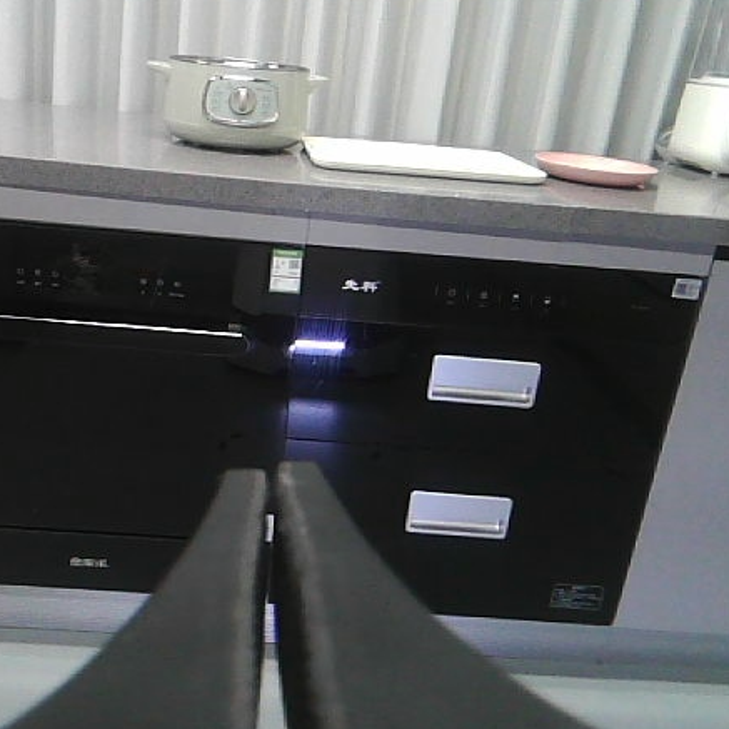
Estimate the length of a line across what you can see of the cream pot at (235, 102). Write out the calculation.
Physical span ≈ 22.8 cm
Edge pixels: (166, 97), (307, 109)
Span in the image = √((307 − 166)² + (109 − 97)²) = 142 px
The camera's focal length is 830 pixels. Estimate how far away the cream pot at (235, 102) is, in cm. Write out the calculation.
Distance from the camera = focal length × physical span / span in the image = 830 × 22.8 / 142 = 133.3 cm
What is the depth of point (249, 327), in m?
1.21
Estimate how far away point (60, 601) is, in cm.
137.1
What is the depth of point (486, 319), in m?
1.21
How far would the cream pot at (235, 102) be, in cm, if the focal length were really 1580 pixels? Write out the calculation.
Distance from the camera = focal length × physical span / span in the image = 1580 × 22.8 / 142 = 253.7 cm
